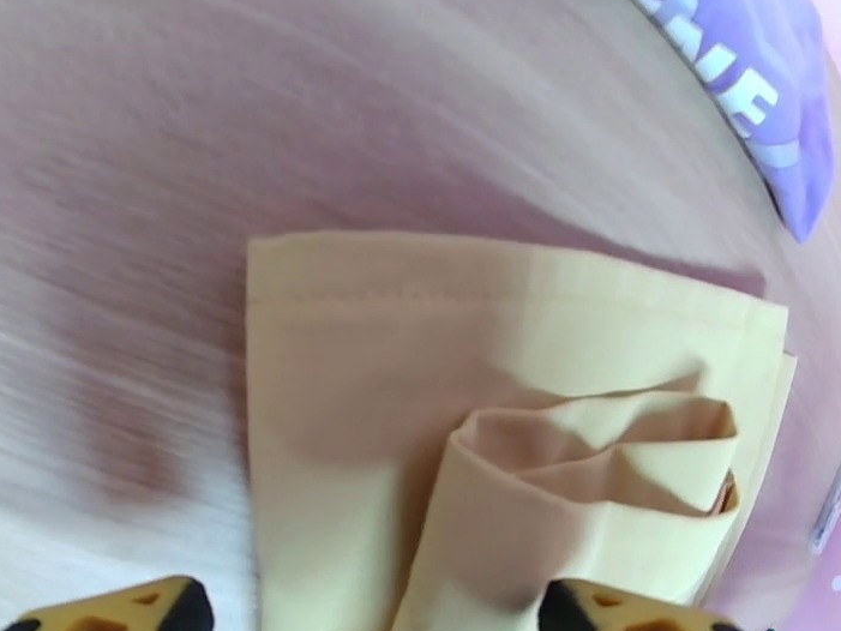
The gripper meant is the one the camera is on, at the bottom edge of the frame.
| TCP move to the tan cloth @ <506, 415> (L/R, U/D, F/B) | Right 0.033 m, up 0.013 m, forward 0.048 m |
